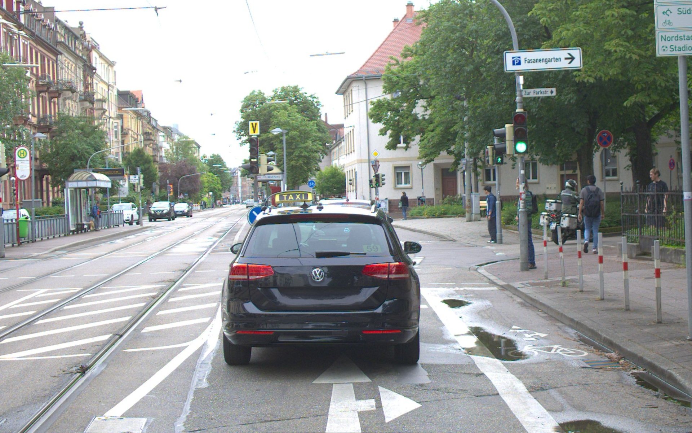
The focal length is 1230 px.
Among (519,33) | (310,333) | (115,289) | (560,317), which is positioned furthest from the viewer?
(519,33)

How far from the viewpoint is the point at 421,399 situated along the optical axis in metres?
9.53

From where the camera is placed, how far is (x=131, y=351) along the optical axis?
12.5 meters

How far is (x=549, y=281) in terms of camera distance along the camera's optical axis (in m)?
21.1

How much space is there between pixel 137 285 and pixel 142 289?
116cm

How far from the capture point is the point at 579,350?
12.8 m

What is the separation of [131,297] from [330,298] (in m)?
10.1

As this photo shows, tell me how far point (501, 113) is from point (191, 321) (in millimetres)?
30098

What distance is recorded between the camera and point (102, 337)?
1383 centimetres

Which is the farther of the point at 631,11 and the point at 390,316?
the point at 631,11

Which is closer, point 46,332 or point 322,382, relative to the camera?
point 322,382

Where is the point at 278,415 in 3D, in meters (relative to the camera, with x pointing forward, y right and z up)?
(9.02, -0.48, -1.47)

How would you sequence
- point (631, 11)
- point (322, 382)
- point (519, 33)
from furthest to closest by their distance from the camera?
point (519, 33)
point (631, 11)
point (322, 382)

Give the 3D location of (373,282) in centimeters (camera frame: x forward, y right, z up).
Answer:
(1016, 25, -57)

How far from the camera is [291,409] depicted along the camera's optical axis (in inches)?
360

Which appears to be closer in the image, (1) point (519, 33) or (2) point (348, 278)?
(2) point (348, 278)

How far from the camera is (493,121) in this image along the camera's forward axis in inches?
1733

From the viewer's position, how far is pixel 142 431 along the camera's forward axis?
27.4 ft

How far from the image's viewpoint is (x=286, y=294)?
398 inches

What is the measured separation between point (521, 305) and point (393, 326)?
27.1 feet

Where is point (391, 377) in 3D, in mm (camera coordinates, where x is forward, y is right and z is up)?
(10519, 407, -1402)

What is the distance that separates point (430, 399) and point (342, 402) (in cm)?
68

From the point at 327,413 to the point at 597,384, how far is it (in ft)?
8.89
